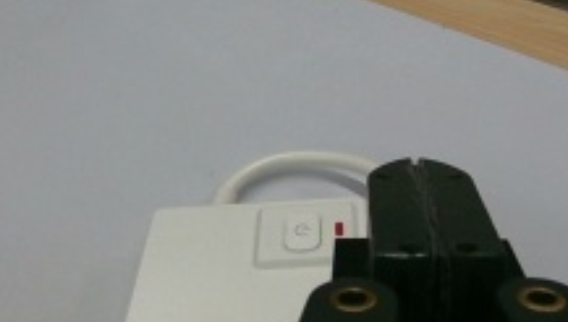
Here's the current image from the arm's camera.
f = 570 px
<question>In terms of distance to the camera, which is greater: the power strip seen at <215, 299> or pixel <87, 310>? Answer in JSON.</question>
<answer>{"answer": "pixel <87, 310>"}</answer>
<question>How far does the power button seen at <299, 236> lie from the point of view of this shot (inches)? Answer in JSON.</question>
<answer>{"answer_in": 8.3}</answer>
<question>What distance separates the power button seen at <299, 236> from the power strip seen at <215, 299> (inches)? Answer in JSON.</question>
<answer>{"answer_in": 1.5}</answer>
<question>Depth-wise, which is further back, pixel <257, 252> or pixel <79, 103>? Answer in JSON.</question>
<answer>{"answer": "pixel <79, 103>"}</answer>
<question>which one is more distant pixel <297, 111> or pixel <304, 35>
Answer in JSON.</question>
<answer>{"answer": "pixel <304, 35>"}</answer>
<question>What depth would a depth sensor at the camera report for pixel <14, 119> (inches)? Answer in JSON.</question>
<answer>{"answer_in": 13.0}</answer>
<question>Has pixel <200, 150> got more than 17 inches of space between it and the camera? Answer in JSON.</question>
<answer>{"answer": false}</answer>
